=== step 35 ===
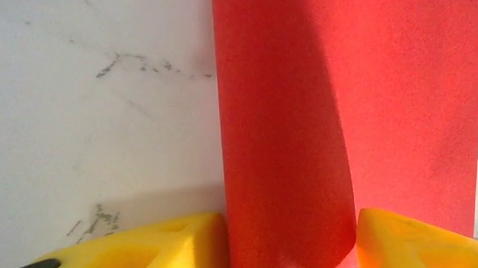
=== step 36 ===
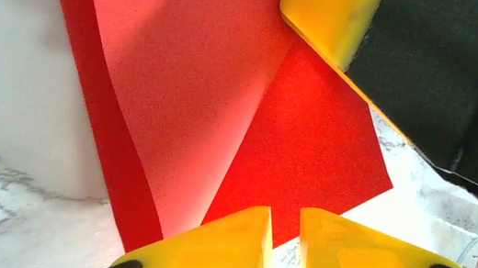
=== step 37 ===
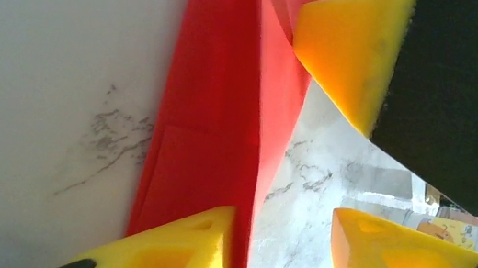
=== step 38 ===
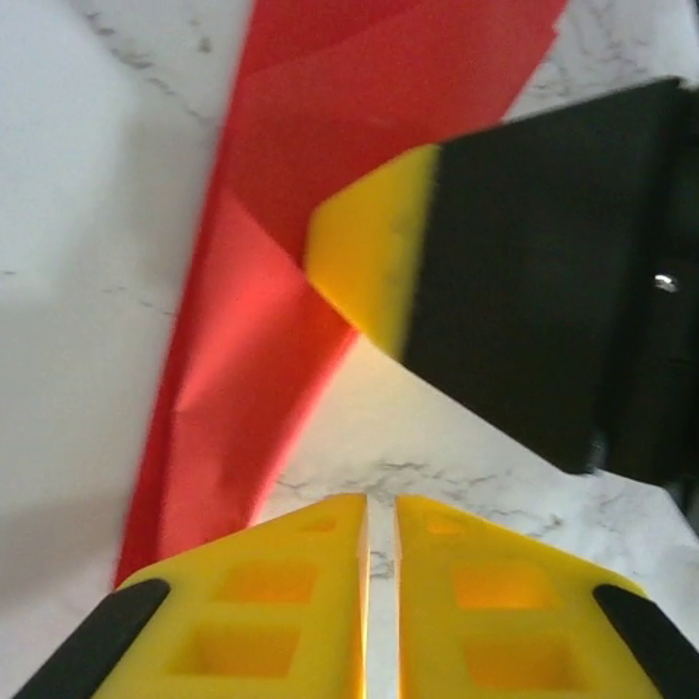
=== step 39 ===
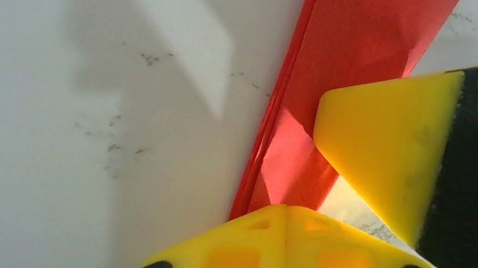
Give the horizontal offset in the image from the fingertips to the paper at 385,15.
Right 3 centimetres
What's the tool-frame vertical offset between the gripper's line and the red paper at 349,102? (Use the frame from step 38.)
Up 6 centimetres
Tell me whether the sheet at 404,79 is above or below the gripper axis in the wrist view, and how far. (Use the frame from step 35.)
Up 3 centimetres
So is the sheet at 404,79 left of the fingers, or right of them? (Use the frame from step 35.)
Right
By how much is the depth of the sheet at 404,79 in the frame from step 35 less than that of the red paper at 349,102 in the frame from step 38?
3 centimetres
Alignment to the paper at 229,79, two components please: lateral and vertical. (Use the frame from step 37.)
Left 2 centimetres, then up 3 centimetres
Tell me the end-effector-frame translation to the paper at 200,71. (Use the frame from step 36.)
Left 2 centimetres, then up 3 centimetres, then forward 2 centimetres
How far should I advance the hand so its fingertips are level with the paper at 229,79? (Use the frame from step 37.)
2 centimetres
